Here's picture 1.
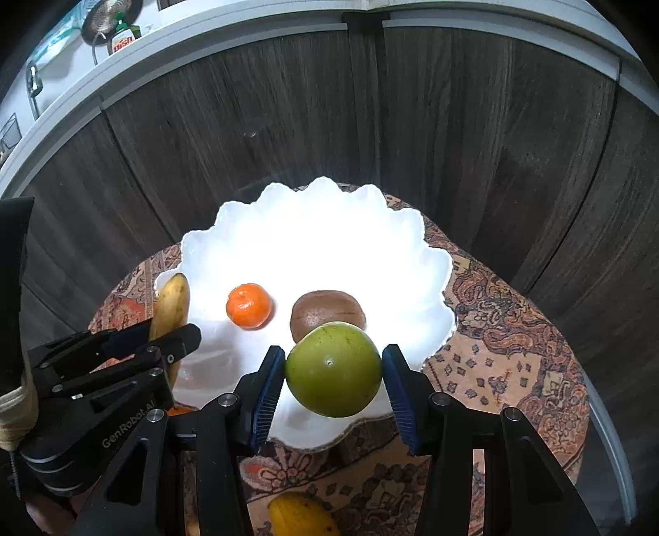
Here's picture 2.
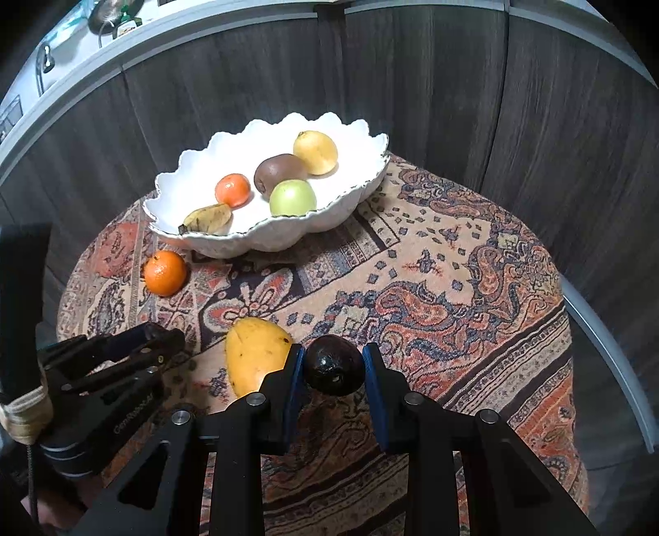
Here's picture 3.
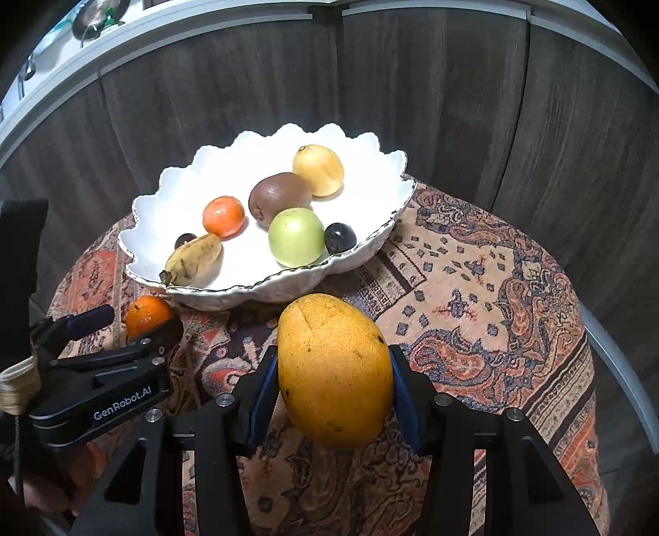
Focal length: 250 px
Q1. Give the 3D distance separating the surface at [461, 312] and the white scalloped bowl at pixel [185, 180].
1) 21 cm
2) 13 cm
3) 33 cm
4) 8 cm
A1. 3)

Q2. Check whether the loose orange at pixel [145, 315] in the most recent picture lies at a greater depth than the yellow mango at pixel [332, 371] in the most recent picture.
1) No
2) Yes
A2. 2)

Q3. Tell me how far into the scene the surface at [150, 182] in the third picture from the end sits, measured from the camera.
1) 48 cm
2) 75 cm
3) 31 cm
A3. 3)

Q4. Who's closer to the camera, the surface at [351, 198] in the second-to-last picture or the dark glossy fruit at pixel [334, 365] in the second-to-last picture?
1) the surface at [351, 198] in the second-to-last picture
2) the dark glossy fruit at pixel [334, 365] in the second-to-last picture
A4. 2)

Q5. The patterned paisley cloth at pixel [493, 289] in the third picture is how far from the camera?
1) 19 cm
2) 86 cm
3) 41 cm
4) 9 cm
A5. 1)

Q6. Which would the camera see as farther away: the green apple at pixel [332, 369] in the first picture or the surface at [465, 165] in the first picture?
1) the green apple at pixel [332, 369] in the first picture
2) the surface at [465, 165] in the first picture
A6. 2)

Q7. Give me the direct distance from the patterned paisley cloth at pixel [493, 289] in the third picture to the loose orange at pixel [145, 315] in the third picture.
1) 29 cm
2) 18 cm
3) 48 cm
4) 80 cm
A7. 1)

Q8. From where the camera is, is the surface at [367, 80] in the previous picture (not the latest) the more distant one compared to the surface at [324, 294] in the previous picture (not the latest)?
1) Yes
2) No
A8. 1)

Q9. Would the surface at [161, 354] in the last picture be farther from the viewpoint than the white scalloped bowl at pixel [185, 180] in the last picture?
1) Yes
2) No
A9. 2)

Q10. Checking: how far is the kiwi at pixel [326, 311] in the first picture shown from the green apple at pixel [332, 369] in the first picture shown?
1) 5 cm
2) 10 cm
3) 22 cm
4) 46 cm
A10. 2)

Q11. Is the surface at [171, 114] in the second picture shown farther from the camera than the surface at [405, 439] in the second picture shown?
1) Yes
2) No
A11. 1)

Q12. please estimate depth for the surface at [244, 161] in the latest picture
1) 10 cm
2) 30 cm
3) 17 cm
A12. 2)

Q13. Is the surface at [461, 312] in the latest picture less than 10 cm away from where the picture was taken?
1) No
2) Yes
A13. 1)

